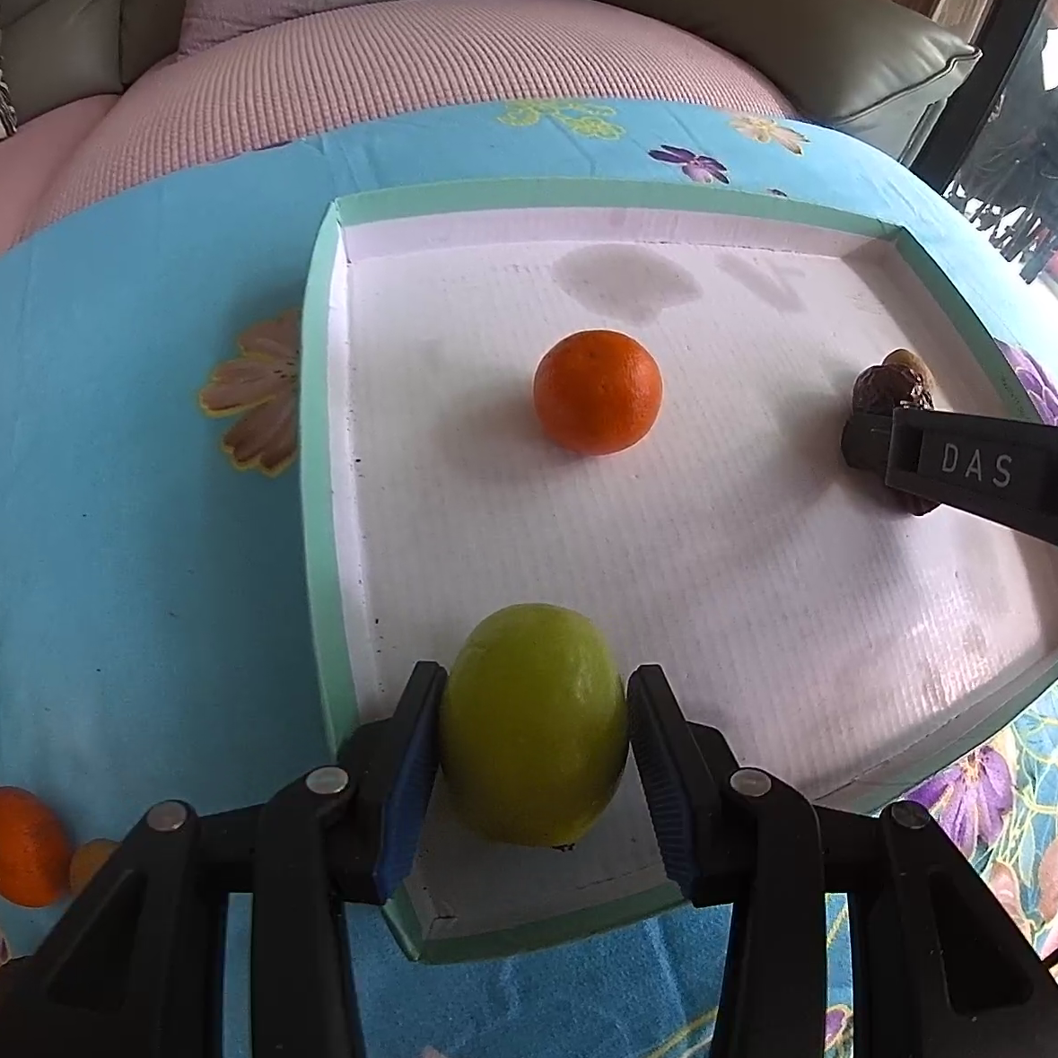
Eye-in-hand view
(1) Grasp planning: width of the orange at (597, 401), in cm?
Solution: 3.6
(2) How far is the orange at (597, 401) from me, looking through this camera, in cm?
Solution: 14.0
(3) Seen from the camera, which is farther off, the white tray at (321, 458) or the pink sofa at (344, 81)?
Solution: pink sofa
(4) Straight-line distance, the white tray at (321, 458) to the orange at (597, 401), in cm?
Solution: 7.1
